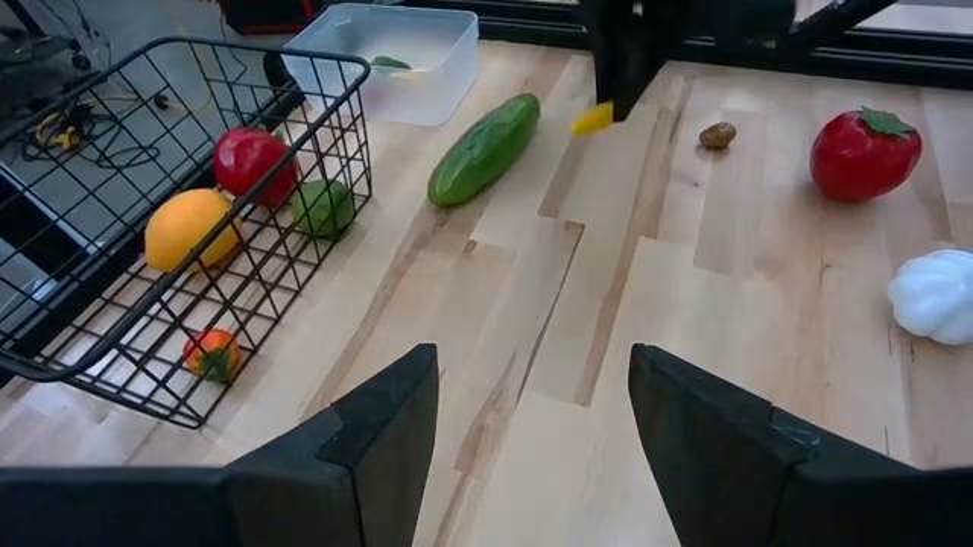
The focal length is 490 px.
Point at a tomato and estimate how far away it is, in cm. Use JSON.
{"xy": [867, 152], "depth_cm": 35.7}
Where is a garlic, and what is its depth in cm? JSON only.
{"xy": [932, 297], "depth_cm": 30.1}
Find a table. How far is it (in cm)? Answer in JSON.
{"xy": [531, 397], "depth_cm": 31.9}
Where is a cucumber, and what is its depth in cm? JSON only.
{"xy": [485, 148], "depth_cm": 43.1}
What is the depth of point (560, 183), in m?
0.44
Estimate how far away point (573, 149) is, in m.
0.47
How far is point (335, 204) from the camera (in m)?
0.40
